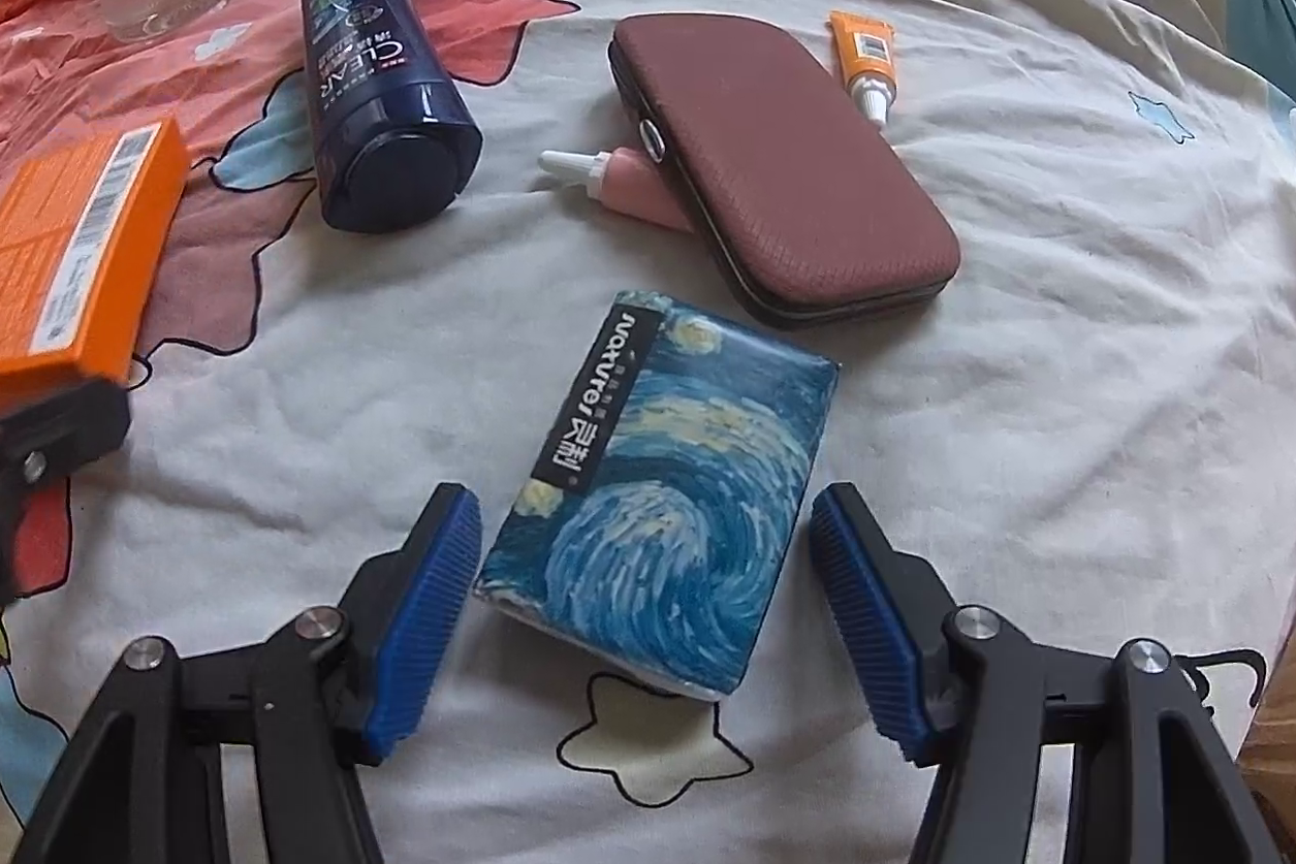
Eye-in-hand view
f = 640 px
Taking the blue bottle as reference, the orange glue tube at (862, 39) appears on the right side in the photo.
The orange glue tube is the target; the vertical direction the Starry Night tissue pack needs to travel in the image is up.
The horizontal direction the Starry Night tissue pack must move in the image to reach the orange glue tube is right.
The way the blue bottle must go, vertically in the frame, to land at the Starry Night tissue pack is down.
